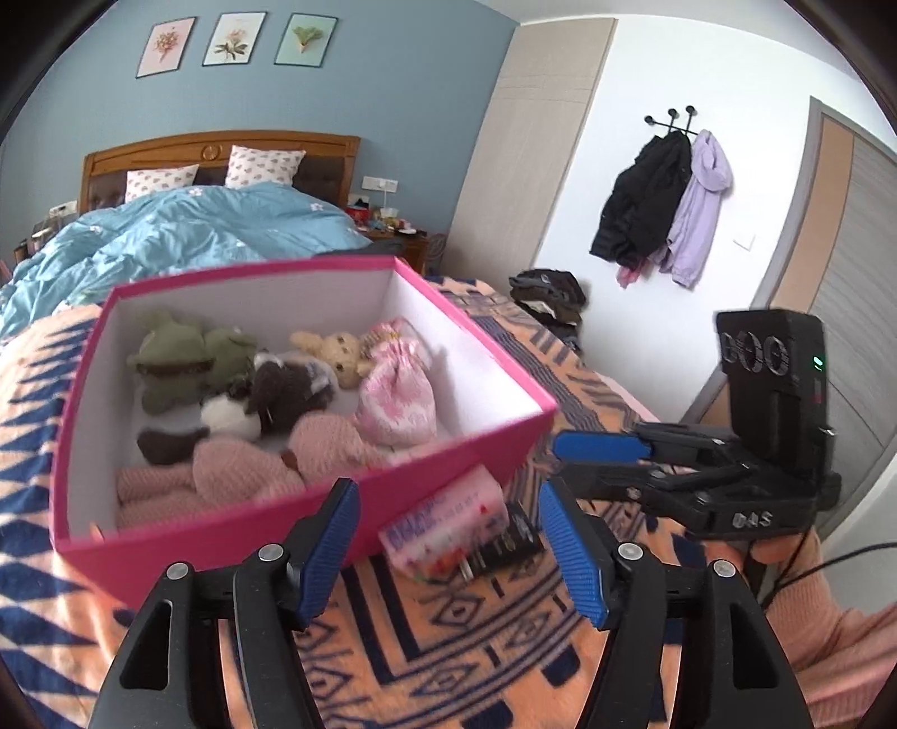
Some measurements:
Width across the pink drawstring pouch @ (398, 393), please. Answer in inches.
around 2.5 inches
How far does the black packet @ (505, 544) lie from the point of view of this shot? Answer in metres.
around 0.229 metres
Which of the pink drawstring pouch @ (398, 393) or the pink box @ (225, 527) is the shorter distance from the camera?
the pink box
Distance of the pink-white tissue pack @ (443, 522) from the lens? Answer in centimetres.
around 18.1 centimetres
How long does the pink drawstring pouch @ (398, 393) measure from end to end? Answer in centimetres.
around 9.2 centimetres
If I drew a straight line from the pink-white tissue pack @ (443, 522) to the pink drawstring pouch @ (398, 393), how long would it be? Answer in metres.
around 0.133 metres
